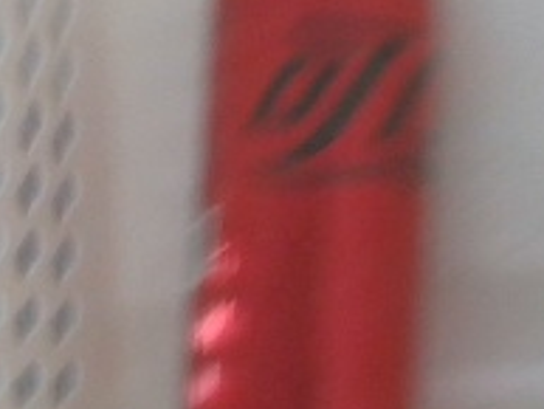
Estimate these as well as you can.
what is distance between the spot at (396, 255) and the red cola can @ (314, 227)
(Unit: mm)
19 millimeters.
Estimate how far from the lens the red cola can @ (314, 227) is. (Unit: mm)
279 millimeters.
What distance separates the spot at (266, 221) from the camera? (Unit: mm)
282 millimeters.
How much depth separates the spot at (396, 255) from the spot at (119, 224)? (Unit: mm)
55 millimeters.
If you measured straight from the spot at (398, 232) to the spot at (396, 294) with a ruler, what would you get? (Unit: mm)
14 millimeters.
